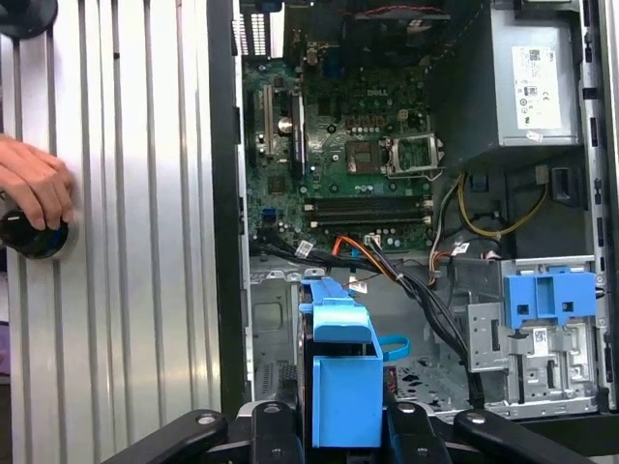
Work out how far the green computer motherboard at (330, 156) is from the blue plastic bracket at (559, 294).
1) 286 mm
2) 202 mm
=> 1
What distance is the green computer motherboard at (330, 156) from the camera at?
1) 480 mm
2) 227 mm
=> 1
